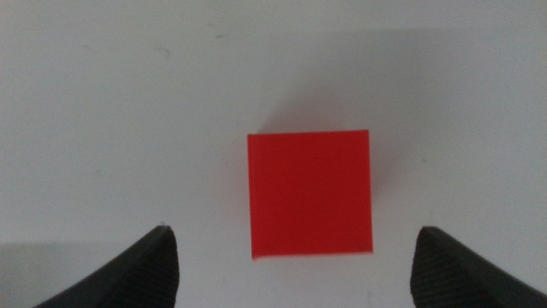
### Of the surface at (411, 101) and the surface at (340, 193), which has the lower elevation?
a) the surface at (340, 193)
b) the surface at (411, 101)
b

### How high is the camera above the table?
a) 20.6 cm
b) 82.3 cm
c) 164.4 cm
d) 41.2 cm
a

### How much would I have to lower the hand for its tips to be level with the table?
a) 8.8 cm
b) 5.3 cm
a

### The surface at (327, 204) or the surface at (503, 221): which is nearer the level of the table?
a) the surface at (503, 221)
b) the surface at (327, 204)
a

